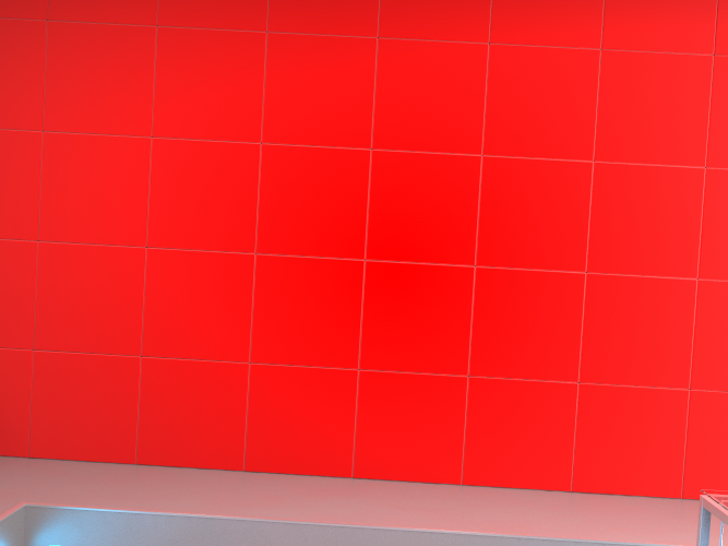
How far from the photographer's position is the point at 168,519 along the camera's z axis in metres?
3.62

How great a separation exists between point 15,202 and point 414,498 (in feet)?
7.35

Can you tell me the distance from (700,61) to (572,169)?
0.74 meters

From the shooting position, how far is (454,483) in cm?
439

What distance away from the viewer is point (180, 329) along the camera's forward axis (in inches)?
174

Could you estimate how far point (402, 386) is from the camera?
4.39 metres

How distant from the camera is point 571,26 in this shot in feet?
14.3

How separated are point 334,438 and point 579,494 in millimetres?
1136

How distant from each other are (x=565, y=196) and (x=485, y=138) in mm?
447

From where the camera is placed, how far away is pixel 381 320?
4392mm

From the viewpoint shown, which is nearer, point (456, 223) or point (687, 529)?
point (687, 529)

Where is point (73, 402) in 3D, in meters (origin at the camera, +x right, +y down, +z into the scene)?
(-1.33, 0.60, 4.44)

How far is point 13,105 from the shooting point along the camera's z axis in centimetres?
444

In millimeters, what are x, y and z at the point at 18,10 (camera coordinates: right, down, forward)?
(-1567, -1187, 4436)

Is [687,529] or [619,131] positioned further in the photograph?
[619,131]

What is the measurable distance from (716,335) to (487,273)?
3.50 feet

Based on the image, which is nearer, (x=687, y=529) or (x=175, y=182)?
(x=687, y=529)

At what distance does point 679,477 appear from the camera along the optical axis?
436 centimetres

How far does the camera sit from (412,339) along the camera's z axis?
4.39 meters

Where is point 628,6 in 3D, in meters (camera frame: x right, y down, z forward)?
(1.18, -1.19, 4.35)

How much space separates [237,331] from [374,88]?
1.26m
